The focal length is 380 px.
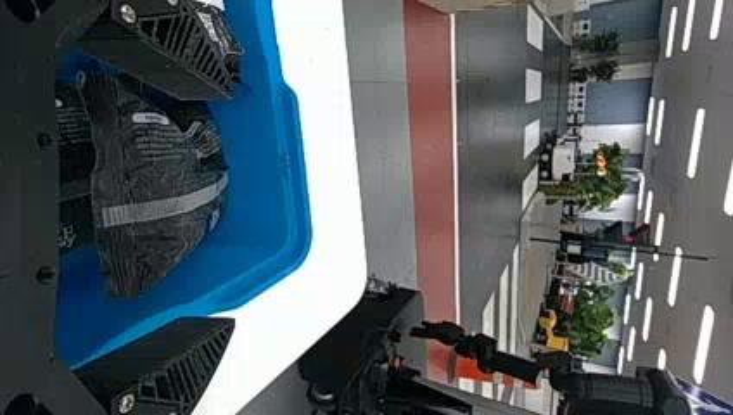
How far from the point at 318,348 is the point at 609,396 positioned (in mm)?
1033

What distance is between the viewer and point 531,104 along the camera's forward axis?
6.754m

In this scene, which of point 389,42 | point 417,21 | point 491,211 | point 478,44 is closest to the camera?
point 389,42

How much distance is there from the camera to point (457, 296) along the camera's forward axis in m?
3.600

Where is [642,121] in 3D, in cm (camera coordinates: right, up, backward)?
(842.3, 262.5, -1161.7)

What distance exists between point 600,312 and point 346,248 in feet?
39.411

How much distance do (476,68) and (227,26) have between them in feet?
12.564

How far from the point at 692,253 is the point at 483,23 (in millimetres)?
5883

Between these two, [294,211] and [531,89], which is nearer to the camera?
[294,211]

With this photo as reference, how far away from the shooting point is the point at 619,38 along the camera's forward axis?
1089.7 cm

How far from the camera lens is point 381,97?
2.001m

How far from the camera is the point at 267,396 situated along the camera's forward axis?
4.735 feet

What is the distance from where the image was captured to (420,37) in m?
2.511

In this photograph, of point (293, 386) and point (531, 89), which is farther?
point (531, 89)

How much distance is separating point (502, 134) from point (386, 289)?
3.706m

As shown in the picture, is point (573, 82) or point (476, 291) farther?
point (573, 82)

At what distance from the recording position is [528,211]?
271.09 inches

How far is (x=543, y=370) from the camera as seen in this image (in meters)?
1.299

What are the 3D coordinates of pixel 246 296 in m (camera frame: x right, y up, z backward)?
(-0.073, -0.053, -0.217)

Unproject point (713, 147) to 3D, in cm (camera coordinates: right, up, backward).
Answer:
(547.1, 93.3, -598.4)

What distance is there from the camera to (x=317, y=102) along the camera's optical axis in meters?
0.381

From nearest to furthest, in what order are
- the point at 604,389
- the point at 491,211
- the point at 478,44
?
the point at 604,389 → the point at 478,44 → the point at 491,211

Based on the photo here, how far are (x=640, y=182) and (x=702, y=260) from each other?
6525mm
